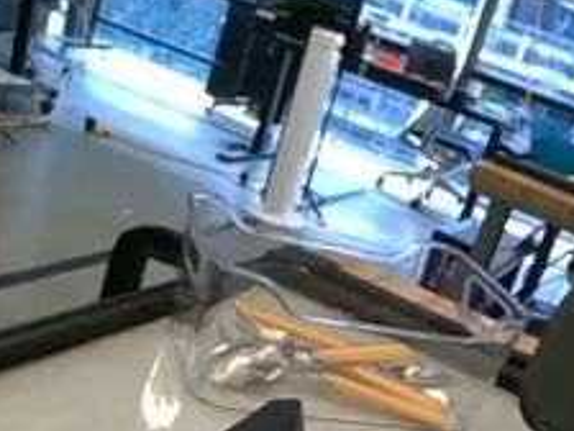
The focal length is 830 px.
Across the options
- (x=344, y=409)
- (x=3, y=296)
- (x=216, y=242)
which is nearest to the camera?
(x=344, y=409)

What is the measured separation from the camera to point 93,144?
4.213 meters

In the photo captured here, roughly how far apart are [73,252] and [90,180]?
830 millimetres

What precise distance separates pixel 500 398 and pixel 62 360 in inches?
14.55

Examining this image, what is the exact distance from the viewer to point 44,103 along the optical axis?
4.237m

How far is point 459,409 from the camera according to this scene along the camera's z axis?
652 millimetres

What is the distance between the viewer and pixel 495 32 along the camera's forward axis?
4355mm

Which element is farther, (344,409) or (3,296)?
(3,296)

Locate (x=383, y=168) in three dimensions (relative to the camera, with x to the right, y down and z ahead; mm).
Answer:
(498, -234, 4211)

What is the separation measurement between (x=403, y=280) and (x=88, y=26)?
4.630 metres

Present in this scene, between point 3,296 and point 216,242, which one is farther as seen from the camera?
point 3,296

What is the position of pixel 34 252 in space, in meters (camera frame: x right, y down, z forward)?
(-0.800, 0.129, 2.827)

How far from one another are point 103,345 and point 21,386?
0.088 meters

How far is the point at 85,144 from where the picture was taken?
4185 mm

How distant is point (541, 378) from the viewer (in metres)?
0.265

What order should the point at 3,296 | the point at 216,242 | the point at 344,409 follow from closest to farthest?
the point at 344,409
the point at 216,242
the point at 3,296

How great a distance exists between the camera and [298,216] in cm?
363.8

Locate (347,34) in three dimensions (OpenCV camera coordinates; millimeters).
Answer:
(290, -813, 3862)

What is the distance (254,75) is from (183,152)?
67.8 centimetres

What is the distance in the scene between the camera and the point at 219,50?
486.8 cm

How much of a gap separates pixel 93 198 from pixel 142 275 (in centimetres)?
278.7

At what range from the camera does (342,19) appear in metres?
3.853
